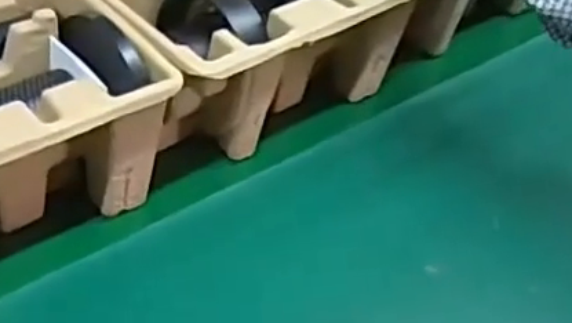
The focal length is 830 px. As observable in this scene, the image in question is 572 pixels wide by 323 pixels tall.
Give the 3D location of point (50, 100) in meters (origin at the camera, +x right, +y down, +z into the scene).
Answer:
(-0.130, -0.034, 0.447)

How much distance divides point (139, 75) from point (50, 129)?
0.077 m

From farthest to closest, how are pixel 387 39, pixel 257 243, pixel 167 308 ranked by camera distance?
1. pixel 387 39
2. pixel 257 243
3. pixel 167 308

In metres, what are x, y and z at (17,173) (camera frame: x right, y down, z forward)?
(-0.161, 0.007, 0.483)

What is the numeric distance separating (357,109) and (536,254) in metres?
0.178

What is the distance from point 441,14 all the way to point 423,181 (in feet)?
0.548

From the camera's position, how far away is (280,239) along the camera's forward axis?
0.525 m

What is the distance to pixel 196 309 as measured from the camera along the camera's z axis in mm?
470

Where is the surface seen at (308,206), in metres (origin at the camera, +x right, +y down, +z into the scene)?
(0.014, 0.030, 0.555)

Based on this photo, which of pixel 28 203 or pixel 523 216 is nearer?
pixel 28 203

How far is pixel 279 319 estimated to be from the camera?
48.5cm

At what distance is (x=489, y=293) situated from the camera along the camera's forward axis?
0.532 m

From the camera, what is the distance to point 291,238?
0.528 m

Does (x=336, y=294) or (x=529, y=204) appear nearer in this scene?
(x=336, y=294)

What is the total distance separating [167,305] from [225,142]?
158mm

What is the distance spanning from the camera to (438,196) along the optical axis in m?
0.598

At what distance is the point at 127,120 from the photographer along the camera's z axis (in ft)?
1.584

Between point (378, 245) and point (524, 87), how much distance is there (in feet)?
0.797

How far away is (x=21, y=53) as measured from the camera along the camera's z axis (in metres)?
0.501

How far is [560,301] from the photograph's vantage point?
539mm

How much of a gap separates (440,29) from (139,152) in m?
0.316

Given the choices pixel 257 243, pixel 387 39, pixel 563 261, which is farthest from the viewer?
pixel 387 39

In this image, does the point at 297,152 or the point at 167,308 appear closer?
the point at 167,308
